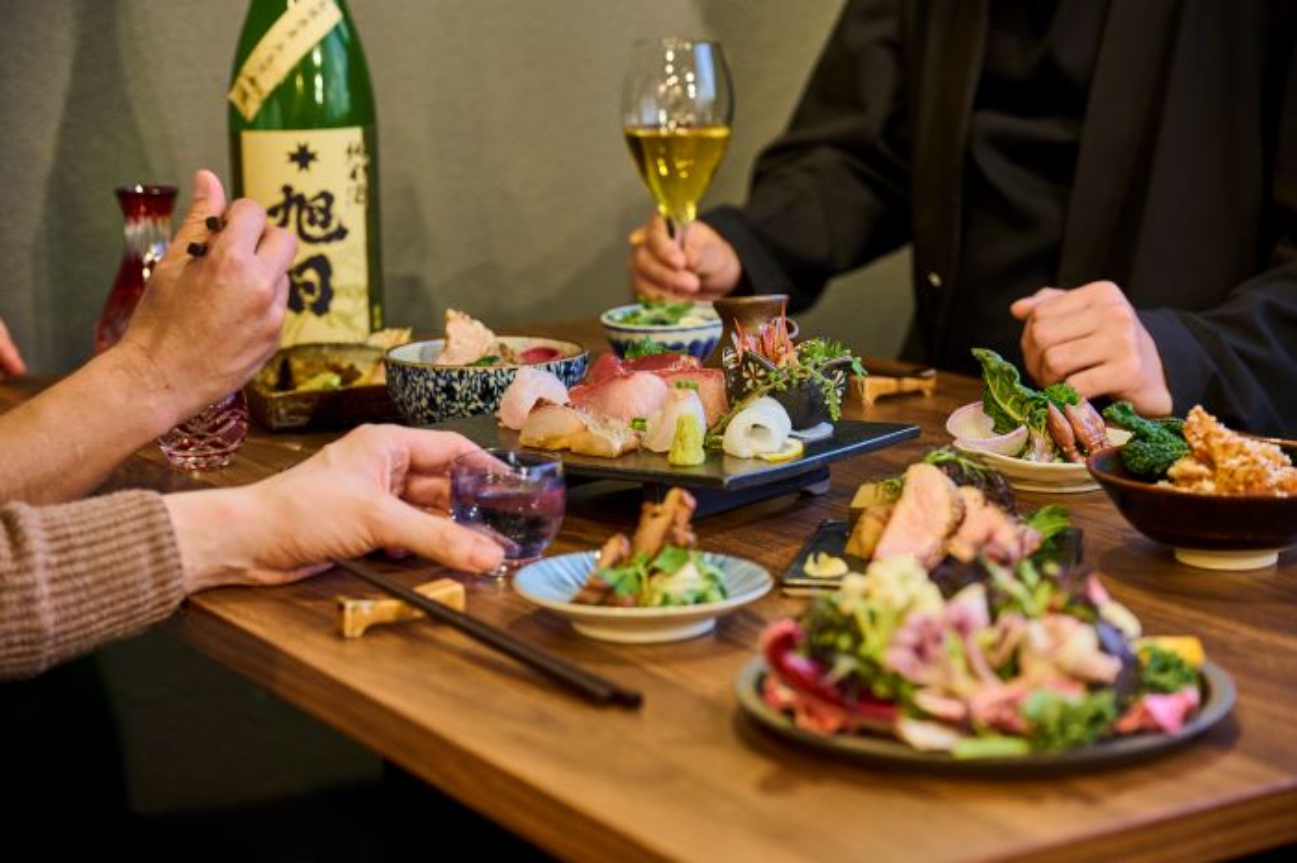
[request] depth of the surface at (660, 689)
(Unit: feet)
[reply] 4.2 ft
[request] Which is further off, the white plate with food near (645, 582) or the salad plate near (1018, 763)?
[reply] the white plate with food
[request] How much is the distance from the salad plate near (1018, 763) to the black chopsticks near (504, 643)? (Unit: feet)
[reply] 0.9 ft
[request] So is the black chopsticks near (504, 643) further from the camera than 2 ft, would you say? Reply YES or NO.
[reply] YES
